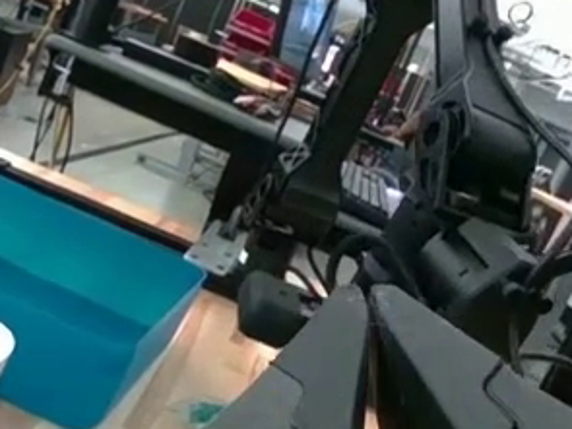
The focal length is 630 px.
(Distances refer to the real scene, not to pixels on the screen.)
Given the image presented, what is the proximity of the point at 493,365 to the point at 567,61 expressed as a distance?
4.380 m

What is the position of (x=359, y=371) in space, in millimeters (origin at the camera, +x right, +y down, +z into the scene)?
(9, 18, 74)

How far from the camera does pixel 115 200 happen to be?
0.818 m

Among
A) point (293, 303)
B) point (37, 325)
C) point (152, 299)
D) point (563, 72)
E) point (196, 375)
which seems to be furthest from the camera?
point (563, 72)

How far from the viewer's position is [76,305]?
539 mm

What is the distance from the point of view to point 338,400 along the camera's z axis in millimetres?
66

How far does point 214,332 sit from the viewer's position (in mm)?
596

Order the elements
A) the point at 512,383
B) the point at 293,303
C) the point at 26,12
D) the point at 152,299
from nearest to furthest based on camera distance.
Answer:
the point at 512,383, the point at 293,303, the point at 152,299, the point at 26,12

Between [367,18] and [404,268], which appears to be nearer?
[404,268]

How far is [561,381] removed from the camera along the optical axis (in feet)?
2.250

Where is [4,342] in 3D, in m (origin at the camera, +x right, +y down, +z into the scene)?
(-0.138, 0.063, 0.314)

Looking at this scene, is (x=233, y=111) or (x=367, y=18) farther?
(x=233, y=111)

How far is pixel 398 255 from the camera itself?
42.2cm

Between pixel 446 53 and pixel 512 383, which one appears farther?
pixel 446 53

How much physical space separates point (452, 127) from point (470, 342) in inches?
13.29

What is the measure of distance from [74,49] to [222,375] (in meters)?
0.718

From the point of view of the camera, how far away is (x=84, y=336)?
37.6cm

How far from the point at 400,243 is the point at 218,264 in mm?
317

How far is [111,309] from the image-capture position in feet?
1.824

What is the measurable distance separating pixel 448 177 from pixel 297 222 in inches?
11.13

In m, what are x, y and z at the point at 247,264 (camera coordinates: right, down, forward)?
(-0.042, 0.055, 0.698)

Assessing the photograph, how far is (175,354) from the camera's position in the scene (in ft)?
1.747

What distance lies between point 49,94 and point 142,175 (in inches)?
103.08
